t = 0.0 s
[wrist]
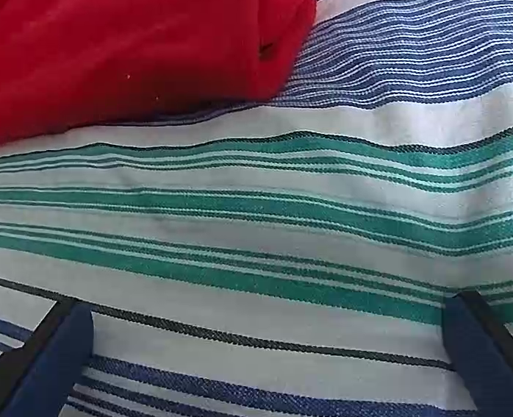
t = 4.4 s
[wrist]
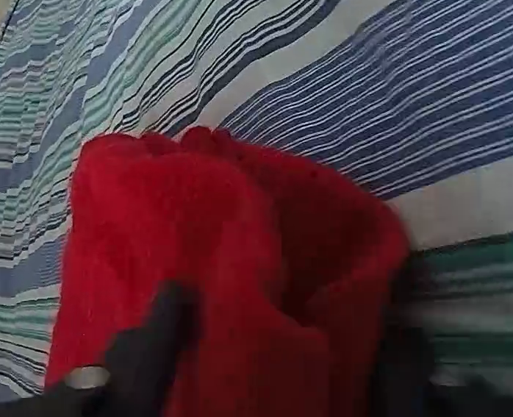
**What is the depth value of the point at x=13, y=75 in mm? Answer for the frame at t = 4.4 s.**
about 915 millimetres

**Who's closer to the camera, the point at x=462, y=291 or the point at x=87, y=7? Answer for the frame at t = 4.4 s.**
the point at x=462, y=291

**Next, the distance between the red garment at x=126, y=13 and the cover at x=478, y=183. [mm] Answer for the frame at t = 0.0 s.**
about 138 millimetres

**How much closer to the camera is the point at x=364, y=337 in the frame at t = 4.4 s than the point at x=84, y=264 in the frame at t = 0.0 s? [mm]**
44 millimetres

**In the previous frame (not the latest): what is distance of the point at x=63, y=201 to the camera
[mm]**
about 152 millimetres

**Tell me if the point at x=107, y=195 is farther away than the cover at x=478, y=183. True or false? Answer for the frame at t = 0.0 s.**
true

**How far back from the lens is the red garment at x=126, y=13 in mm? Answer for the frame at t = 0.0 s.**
about 158 millimetres

